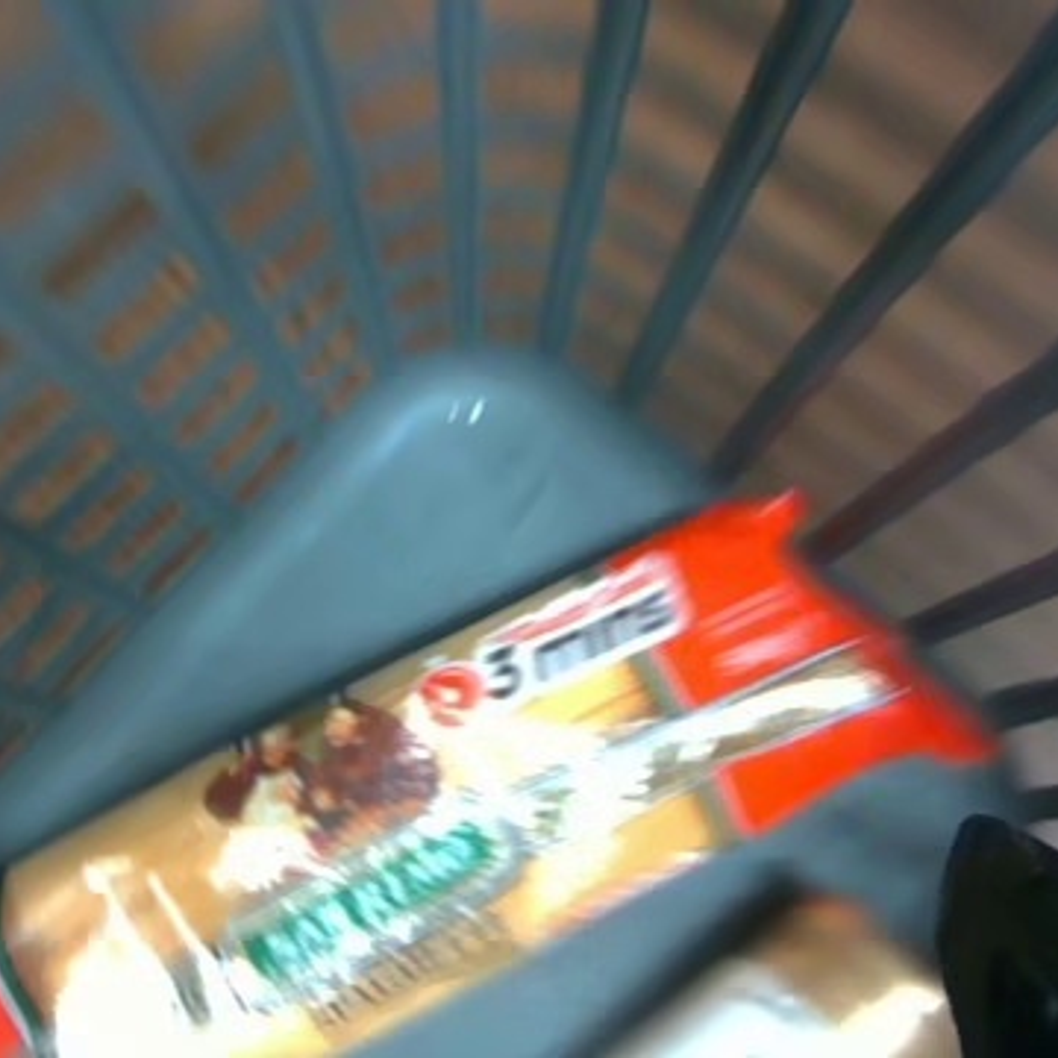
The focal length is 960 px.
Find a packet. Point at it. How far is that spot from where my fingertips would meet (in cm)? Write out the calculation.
Where the fingertips would meet: pixel (410, 869), depth ~ 9.5 cm
Packet: pixel (348, 865), depth ~ 24.1 cm
Forward = object depth - fingertip depth = 24.1 - 9.5 = 14.6 cm
Right of the fingertips ~ -1.7 cm
Down from the fingertips ~ 5.1 cm
Straight-line distance = sqrt(forward**2 + right**2 + down**2) = sqrt(14.6**2 + (-1.7)**2 + 5.1**2) = 15.6 cm
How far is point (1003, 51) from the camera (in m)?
0.134
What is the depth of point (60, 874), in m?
0.249
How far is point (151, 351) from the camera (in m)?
0.201
